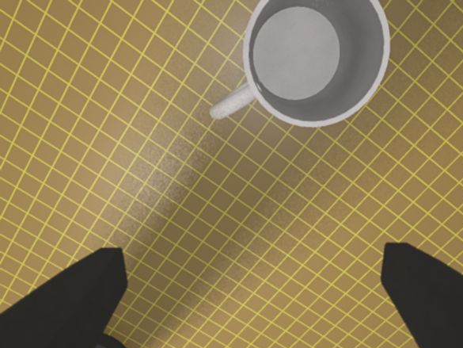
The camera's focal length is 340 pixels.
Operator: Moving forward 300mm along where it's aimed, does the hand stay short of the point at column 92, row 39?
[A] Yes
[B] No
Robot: B
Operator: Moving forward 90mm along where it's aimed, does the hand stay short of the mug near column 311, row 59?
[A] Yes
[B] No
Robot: A
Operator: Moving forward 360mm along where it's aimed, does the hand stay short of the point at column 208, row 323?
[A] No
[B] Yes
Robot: A
